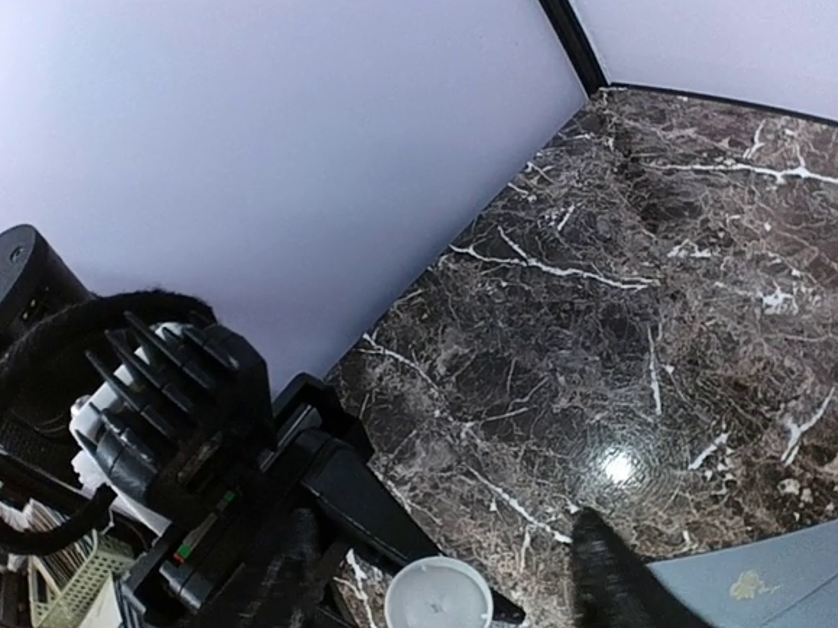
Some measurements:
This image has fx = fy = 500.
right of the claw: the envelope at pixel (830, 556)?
Yes.
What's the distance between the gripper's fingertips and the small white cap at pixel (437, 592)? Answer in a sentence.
The small white cap at pixel (437, 592) lies roughly 0.013 m from the fingertips.
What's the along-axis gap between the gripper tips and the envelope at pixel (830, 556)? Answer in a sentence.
The gripper's remaining advance to be level with the envelope at pixel (830, 556) is 0.061 m.
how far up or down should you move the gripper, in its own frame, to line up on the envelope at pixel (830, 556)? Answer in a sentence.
The TCP, moving up or down in gripper coordinates to center on the envelope at pixel (830, 556), needs to go 0.170 m down.
